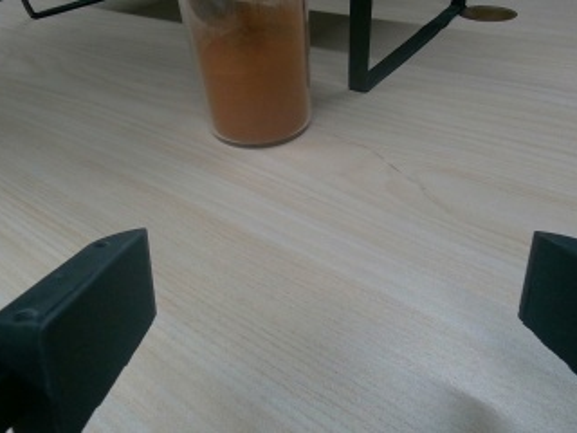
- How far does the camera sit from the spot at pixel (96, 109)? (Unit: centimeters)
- 35.4 cm or so.
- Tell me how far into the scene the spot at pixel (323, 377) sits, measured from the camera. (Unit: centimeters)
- I'd say 15.1 cm.
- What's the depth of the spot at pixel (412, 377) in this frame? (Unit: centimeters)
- The spot at pixel (412, 377) sits about 14.7 cm away.
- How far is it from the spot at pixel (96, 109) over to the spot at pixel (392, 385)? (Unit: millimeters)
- Looks like 337 mm.
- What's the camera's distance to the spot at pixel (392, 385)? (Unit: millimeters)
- The camera is 146 mm from the spot at pixel (392, 385).
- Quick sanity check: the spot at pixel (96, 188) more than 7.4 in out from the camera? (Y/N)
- Y
